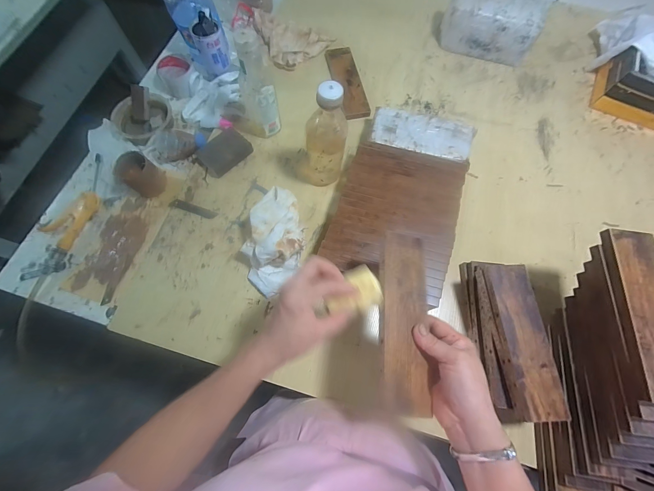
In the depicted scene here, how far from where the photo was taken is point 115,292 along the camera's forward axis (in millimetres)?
525

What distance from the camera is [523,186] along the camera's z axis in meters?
0.608

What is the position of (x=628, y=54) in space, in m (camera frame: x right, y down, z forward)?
(0.670, -0.423, 0.622)

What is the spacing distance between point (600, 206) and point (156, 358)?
154.1 cm

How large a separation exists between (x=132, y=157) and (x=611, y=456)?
88.8cm

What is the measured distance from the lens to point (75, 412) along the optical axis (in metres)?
1.226

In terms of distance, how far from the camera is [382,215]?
1.670ft

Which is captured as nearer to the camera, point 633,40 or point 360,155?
point 360,155

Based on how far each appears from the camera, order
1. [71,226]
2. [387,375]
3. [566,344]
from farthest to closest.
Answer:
1. [71,226]
2. [566,344]
3. [387,375]

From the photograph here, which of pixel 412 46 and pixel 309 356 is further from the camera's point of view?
pixel 412 46

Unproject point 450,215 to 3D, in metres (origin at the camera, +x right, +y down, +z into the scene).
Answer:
(0.224, -0.053, 0.506)

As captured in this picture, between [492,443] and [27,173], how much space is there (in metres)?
1.664

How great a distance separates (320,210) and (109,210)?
0.439 m

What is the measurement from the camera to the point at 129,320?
49.8 centimetres

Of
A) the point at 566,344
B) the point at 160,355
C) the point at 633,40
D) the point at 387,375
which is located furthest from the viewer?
the point at 160,355

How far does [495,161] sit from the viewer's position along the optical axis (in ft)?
2.043

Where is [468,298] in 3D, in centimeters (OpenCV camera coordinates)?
(25.5, 9.5, 50.3)

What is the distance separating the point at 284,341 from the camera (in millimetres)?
313

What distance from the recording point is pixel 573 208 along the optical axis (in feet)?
1.939

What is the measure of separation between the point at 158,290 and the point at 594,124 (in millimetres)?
1036

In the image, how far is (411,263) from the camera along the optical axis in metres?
0.365

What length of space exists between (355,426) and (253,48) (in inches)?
23.41

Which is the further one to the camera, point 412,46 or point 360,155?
point 412,46
